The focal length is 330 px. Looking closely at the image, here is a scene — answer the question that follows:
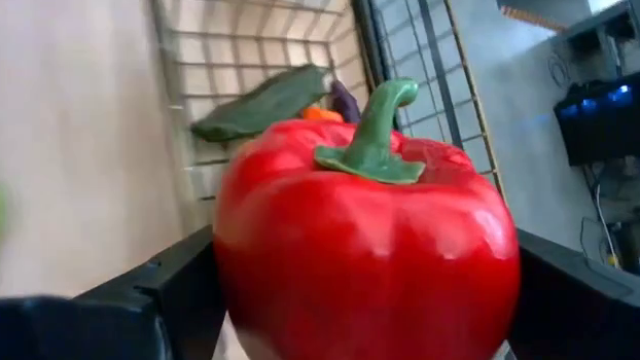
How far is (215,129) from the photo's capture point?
10.37 inches

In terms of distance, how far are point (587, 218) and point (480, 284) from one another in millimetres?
2411

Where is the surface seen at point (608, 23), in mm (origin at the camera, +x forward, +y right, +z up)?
(2144, 1857, 1010)

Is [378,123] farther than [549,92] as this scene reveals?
No

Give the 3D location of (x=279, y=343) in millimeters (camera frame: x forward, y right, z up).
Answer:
(74, -9, -36)

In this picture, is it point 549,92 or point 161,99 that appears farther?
point 549,92

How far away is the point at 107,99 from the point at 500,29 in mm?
2208

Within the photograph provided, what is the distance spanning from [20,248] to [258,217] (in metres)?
0.22

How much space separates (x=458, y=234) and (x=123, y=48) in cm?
28.7

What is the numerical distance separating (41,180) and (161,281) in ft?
0.71

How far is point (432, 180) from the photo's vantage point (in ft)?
0.27

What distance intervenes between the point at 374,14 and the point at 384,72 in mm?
72

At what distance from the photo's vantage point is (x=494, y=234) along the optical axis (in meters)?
0.07

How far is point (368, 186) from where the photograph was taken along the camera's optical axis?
7.2 cm

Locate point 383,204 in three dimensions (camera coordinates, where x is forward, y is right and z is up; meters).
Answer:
(0.069, 0.013, -0.005)

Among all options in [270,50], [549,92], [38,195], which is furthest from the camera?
[549,92]

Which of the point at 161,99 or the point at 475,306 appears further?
the point at 161,99

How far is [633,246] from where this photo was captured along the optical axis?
2.04m

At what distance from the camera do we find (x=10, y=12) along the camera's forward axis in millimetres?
228

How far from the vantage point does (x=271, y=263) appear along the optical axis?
6.8 cm

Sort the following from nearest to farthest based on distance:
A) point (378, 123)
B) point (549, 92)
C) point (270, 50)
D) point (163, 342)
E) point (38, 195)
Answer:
1. point (163, 342)
2. point (378, 123)
3. point (38, 195)
4. point (270, 50)
5. point (549, 92)

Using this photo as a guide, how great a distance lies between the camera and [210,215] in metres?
0.26

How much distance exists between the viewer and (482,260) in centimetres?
6.6
